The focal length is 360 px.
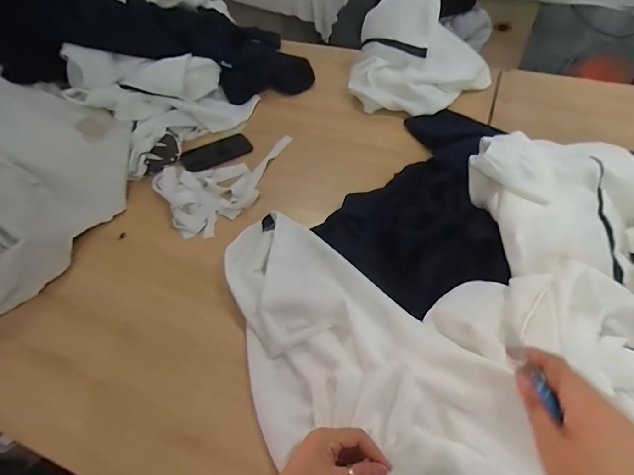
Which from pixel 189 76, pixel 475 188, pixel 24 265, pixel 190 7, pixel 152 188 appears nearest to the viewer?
pixel 475 188

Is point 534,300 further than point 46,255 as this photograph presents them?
No

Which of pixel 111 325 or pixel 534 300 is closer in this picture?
pixel 534 300

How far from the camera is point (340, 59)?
39.79 inches

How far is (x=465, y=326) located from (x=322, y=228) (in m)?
0.295

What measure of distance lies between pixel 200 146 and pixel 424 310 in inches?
25.33

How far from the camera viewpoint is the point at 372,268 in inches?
21.41

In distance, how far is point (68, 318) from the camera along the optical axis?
59.7 cm

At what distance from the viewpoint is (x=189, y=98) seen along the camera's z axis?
88.4 centimetres

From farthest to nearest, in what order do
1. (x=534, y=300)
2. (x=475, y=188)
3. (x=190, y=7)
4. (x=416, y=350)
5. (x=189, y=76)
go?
(x=190, y=7), (x=189, y=76), (x=475, y=188), (x=416, y=350), (x=534, y=300)

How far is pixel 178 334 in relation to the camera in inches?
23.12

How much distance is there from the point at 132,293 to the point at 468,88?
89.8 cm

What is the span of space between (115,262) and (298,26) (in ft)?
5.255

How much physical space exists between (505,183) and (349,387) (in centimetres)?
34.3

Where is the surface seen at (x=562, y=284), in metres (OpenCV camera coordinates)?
(0.286, 0.055, 0.393)

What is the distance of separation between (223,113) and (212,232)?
1.287ft

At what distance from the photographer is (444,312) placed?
0.473 metres

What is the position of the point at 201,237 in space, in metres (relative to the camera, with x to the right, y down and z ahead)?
(-0.208, 0.001, 0.672)

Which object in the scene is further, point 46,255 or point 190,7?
point 190,7

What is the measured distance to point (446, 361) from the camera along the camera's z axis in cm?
41.4

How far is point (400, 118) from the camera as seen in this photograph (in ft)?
2.876

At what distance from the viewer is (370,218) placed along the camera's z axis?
61.6 cm

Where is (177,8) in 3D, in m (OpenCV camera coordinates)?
(-0.344, -0.573, 0.919)
